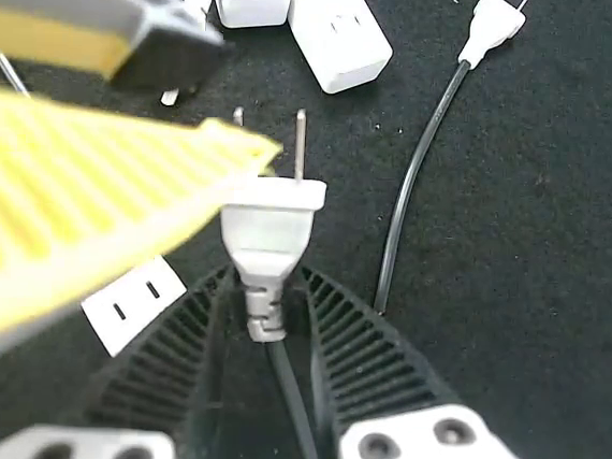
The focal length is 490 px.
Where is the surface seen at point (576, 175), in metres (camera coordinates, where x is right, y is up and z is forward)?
(0.125, 0.025, 0.227)

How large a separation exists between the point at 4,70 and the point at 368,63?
0.465 ft

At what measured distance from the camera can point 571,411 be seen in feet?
0.641

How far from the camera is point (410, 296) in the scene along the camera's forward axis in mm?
195

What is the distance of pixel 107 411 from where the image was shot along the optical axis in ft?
0.261

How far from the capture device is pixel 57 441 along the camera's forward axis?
0.072 metres

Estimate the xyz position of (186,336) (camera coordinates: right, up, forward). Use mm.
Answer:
(-24, -22, 99)

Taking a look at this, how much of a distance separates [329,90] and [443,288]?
0.095 metres

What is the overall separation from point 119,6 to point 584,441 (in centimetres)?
21.7

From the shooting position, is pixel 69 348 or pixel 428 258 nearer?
pixel 69 348

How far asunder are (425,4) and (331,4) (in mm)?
62

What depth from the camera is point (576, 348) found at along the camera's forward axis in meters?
0.203

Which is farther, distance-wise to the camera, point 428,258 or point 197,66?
point 428,258

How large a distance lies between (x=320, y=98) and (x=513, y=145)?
0.302ft

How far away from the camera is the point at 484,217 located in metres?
0.211

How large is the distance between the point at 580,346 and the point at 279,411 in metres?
0.127

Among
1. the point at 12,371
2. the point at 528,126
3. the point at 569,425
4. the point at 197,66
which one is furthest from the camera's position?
the point at 528,126

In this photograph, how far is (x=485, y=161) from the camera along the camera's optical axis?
219 millimetres

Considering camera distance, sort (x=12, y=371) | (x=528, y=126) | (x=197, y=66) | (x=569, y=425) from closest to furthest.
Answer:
(x=197, y=66) < (x=12, y=371) < (x=569, y=425) < (x=528, y=126)

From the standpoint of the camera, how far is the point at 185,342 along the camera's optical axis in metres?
0.097

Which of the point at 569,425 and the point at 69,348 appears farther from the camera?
the point at 569,425

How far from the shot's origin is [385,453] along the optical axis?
0.075 m

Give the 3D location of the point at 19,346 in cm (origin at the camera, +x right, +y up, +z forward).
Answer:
(-9.5, -3.9, 16.2)
